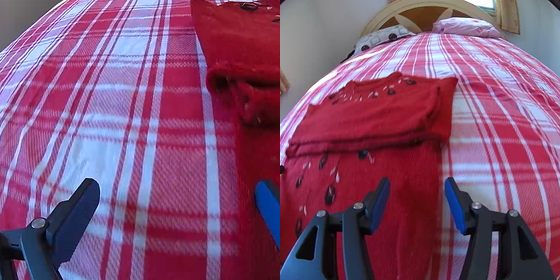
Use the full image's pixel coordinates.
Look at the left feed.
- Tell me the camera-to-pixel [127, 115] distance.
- Around 16.4 centimetres.
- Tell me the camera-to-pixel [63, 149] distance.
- Around 15.6 centimetres.
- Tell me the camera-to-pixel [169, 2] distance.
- Around 29.2 centimetres.
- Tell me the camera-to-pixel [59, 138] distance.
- Around 16.3 centimetres.
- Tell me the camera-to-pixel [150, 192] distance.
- Around 12.3 centimetres.
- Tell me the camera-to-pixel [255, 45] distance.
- Around 14.6 centimetres.
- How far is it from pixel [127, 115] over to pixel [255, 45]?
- Around 13.0 centimetres.
